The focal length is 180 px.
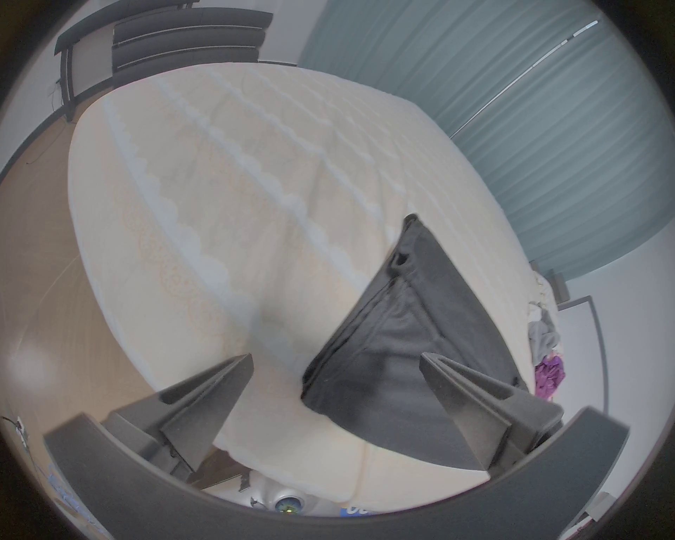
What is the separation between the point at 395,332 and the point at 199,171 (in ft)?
0.63

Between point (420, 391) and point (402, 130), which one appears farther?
point (402, 130)

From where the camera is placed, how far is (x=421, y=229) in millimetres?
187

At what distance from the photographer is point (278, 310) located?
0.11 m

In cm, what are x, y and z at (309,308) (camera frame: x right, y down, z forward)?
(-1.7, 2.4, 11.7)

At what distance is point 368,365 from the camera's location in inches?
4.55

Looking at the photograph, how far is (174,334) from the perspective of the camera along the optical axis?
7.4 cm

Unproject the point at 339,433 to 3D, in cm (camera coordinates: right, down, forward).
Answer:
(0.2, 10.7, 9.6)

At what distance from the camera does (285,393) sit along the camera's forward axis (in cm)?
9.2

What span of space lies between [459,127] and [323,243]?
1.61m

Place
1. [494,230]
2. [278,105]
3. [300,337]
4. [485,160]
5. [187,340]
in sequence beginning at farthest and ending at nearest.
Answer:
1. [485,160]
2. [494,230]
3. [278,105]
4. [300,337]
5. [187,340]

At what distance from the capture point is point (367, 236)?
169 millimetres

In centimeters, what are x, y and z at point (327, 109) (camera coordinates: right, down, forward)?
(-1.4, -25.7, 23.1)

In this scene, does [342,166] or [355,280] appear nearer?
[355,280]

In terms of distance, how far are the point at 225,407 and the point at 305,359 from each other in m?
0.05

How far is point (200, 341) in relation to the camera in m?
0.08

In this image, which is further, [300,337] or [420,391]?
[420,391]

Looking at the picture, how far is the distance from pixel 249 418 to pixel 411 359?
0.401ft

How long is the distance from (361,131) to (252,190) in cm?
23.3

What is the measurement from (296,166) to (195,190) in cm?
9.0

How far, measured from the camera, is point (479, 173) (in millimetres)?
1090

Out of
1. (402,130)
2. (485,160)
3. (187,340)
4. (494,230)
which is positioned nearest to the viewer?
(187,340)

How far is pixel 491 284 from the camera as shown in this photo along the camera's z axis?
0.999ft
